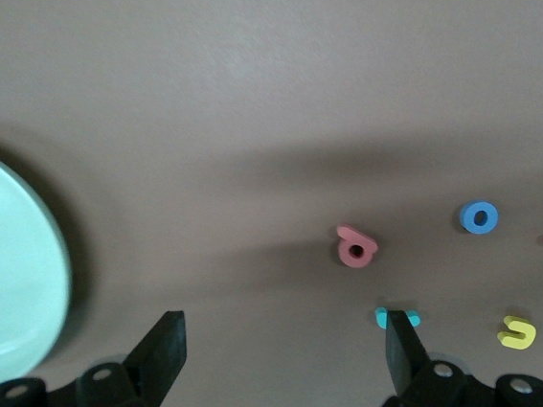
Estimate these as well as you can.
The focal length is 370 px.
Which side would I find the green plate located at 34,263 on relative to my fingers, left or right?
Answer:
Left.
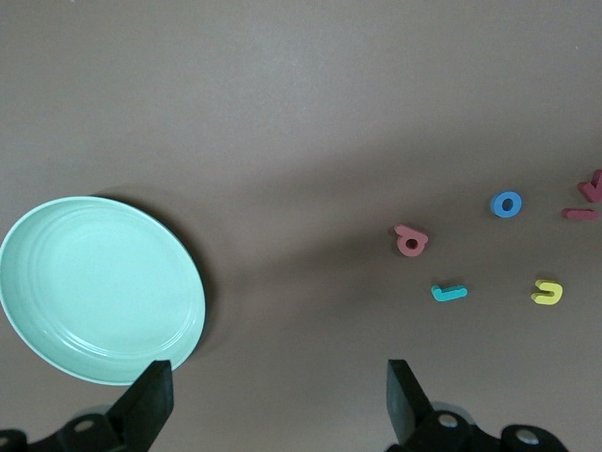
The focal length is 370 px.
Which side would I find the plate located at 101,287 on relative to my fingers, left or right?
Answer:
Left.
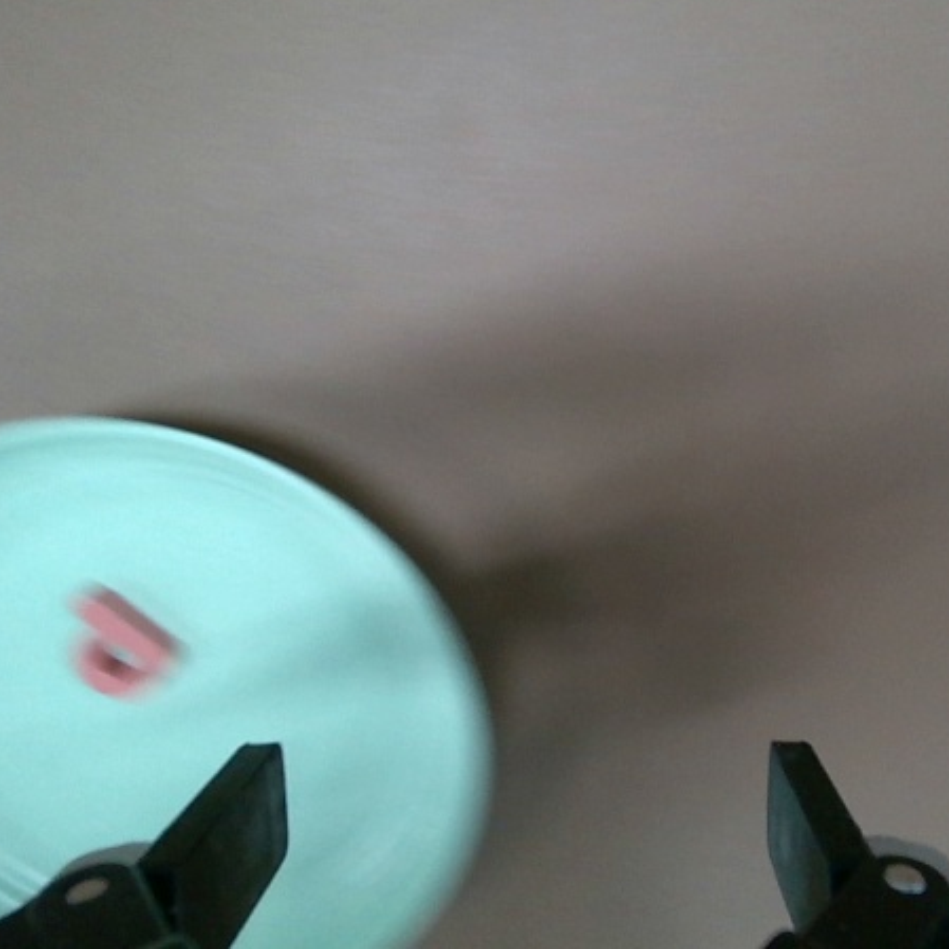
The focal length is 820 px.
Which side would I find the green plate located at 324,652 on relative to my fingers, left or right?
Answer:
Left.
